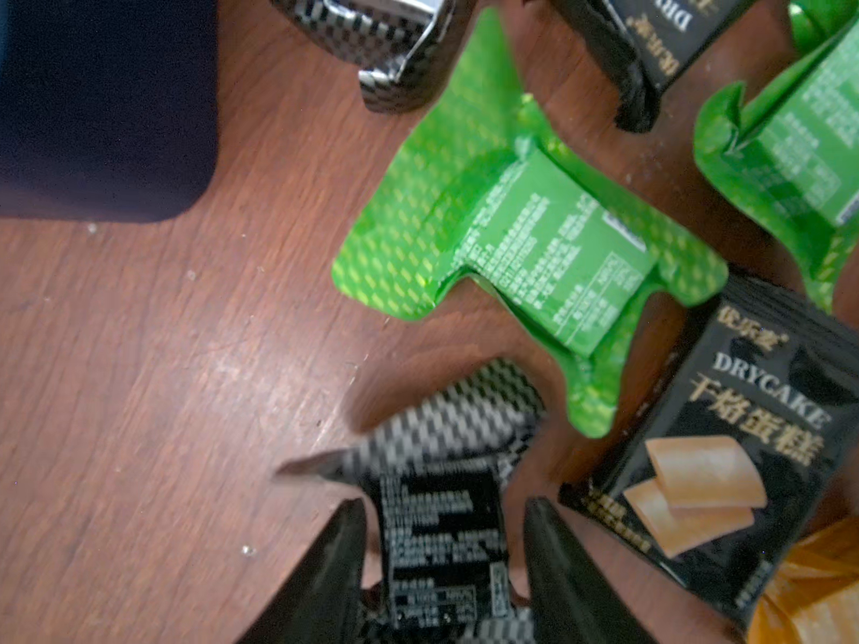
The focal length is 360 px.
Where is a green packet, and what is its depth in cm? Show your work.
Location: (487, 206)
Endpoints: (403, 143), (653, 292)
Size in the image = sqrt((653 - 403)**2 + (292 - 143)**2) = 291 px
True size ~ 6.9 cm
Distance = focal length * true size / size in the image = 360 * 6.9 / 291 = 8.5 cm
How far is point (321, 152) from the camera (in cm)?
10.4
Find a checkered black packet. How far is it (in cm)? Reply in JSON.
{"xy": [401, 50], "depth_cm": 9.1}
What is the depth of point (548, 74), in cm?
10.2
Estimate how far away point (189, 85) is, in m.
0.092
